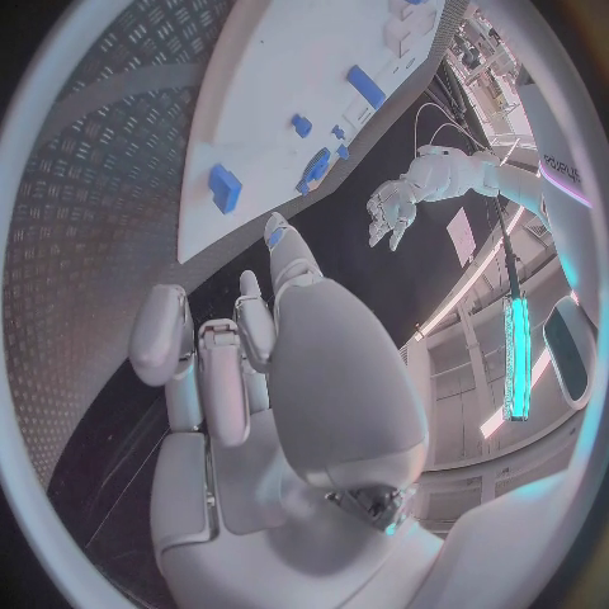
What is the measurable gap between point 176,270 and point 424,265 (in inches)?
53.58

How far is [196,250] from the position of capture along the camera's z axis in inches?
6.66

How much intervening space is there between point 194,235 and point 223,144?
82 millimetres

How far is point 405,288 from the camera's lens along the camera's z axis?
1.098 metres

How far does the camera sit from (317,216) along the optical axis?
1.035 metres

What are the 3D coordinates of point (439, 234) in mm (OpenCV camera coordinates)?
(1001, -401, 933)

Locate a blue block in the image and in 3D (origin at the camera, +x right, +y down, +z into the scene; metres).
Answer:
(223, 187), at (-0.052, -0.065, 0.102)

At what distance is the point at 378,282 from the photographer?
1114 mm

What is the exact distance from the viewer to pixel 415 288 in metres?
1.084

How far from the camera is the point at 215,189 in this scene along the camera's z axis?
0.104 meters

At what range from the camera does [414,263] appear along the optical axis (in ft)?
3.386

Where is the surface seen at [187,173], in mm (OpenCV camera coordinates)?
(-72, -68, 84)

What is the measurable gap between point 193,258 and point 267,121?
0.146 metres

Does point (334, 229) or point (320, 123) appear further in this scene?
point (334, 229)

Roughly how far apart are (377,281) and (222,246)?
110.1cm

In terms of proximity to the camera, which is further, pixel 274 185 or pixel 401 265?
pixel 401 265

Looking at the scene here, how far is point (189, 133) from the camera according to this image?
65 mm

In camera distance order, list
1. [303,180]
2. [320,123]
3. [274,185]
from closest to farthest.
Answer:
[320,123], [274,185], [303,180]
